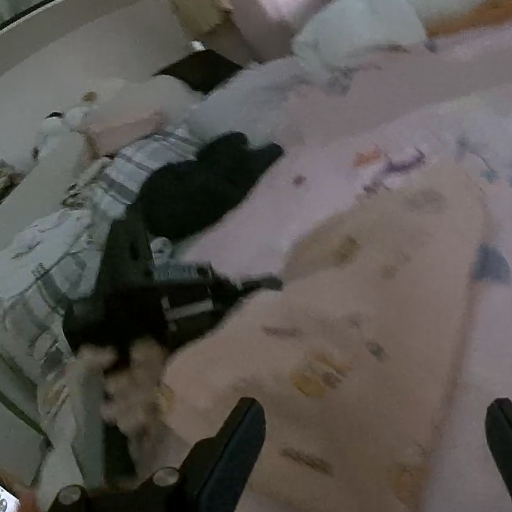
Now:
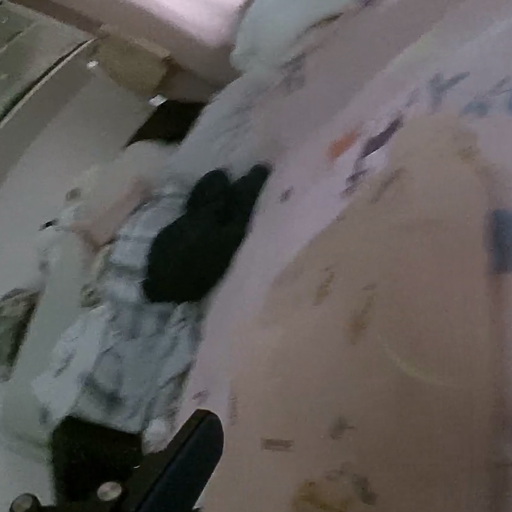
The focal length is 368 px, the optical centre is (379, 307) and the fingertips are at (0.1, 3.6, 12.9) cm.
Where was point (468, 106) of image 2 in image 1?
[481, 169]
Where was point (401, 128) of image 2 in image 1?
[423, 166]
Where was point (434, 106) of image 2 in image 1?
[457, 159]
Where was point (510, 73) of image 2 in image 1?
out of view
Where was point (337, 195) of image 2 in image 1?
[353, 197]
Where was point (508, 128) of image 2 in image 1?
[505, 195]
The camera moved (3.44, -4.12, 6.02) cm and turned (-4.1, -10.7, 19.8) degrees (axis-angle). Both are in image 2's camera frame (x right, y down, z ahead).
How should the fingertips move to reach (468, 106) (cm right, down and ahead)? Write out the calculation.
Same point in image 1: (481, 169)
Lens distortion: too large to triangulate
Depth by eye: about 20.6 cm
Right of the camera: about 5.7 cm
Down from the camera: about -12.9 cm
From the fingertips = (right, down, depth) - fingertips = (5.7, -12.9, 20.6) - (0.1, 3.6, 12.9) = (5.6, -16.5, 7.7) cm
Would the fingertips close on that exact spot? no
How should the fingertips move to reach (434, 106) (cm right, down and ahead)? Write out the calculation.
Same point in image 1: (457, 159)
Lens distortion: too large to triangulate
Depth by eye: about 24.3 cm
Right of the camera: about 4.1 cm
Down from the camera: about -15.0 cm
From the fingertips = (right, down, depth) - fingertips = (4.1, -15.0, 24.3) - (0.1, 3.6, 12.9) = (4.0, -18.6, 11.4) cm
Would the fingertips close on that exact spot? no
